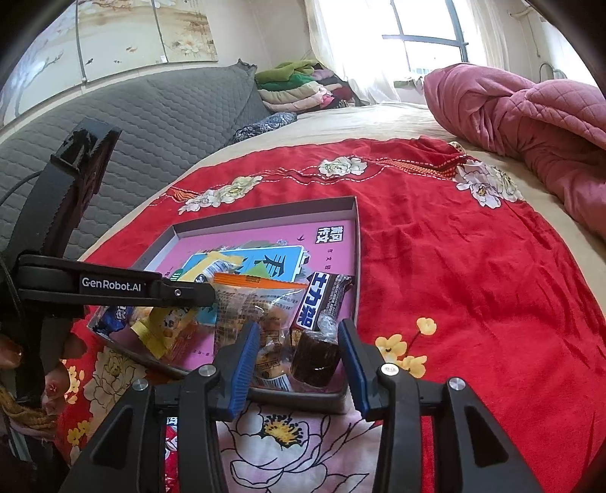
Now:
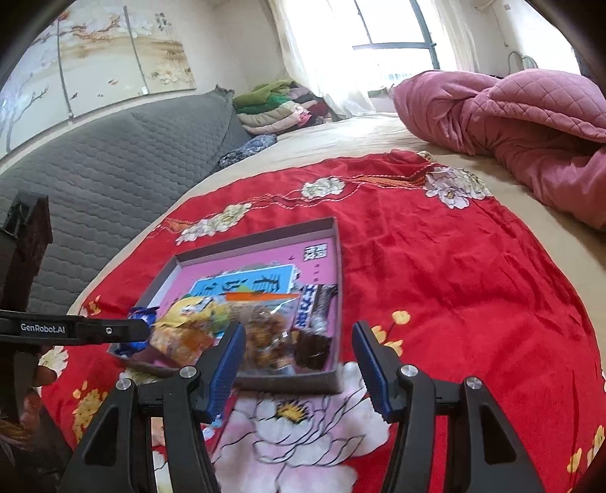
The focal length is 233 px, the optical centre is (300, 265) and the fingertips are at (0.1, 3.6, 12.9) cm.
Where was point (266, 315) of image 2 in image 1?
[261, 310]
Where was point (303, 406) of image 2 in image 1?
[296, 427]
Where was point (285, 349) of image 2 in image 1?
[281, 352]
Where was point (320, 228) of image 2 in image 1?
[337, 208]
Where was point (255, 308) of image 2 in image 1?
[248, 297]
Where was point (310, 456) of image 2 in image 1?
[297, 488]
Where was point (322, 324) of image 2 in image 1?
[333, 328]
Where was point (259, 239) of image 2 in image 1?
[267, 214]
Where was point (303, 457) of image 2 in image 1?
[290, 487]
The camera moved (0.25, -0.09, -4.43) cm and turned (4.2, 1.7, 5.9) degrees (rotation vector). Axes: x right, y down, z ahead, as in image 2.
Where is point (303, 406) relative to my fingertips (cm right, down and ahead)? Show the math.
Match in image 1: (296, 427)
Lens distortion: too large to triangulate
Estimated depth ≈ 15.5 cm
Right of the camera ≈ 0.2 cm
Down from the camera ≈ 10.8 cm
From the fingertips = (right, down, depth) - fingertips = (0.2, 10.8, 15.5) - (0.1, 3.6, 12.9) = (0.1, 7.2, 2.6) cm
Is that point where the fingertips would close? no
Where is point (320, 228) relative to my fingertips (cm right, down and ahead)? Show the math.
Match in image 1: (337, 208)
Lens distortion: small
Corrected for the turn = (337, 208) rotated by (-4.2, -1.7, -5.9) degrees = (324, 223)
Disparity in y = 223 - 228 = -5 px, too small to triangulate
Estimated depth ≈ 32.6 cm
Right of the camera = (x - centre x) × depth / focal length = (320 - 300) × 32.6 / 233 = 2.8 cm
Down from the camera = (y - centre y) × depth / focal length = (228 - 265) × 32.6 / 233 = -5.2 cm
From the fingertips = (right, down, depth) - fingertips = (2.8, -5.2, 32.6) - (0.1, 3.6, 12.9) = (2.7, -8.8, 19.7) cm
Is that point where the fingertips would close? no
